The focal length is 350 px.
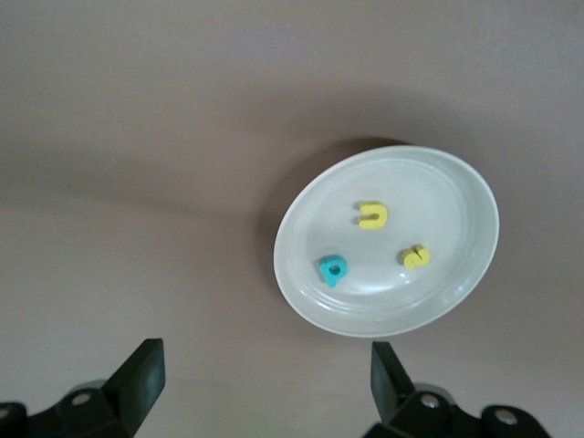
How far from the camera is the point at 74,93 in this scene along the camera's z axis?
0.846ft

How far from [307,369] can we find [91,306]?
0.24 meters

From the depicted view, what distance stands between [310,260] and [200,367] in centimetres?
19.1

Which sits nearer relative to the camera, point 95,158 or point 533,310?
point 95,158

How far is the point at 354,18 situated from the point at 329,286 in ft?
0.74

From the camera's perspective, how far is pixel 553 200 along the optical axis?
0.32 m

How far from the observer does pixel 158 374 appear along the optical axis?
143 mm

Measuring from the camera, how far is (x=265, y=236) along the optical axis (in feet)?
1.06

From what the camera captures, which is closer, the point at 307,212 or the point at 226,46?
the point at 226,46

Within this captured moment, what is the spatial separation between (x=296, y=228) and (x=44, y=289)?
0.25 m

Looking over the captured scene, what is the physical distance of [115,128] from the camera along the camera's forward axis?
0.890 feet

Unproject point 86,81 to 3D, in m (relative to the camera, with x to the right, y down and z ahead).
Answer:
(-0.151, -0.101, 0.254)

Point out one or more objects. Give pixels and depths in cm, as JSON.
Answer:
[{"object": "beige plate", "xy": [438, 196], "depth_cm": 30.7}]

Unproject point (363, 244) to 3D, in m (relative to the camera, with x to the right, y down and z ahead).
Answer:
(0.064, 0.022, 0.328)

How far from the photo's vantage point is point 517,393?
451 mm

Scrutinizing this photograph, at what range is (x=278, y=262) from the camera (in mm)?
311

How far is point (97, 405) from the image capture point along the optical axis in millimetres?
104

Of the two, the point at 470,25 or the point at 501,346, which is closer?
the point at 470,25
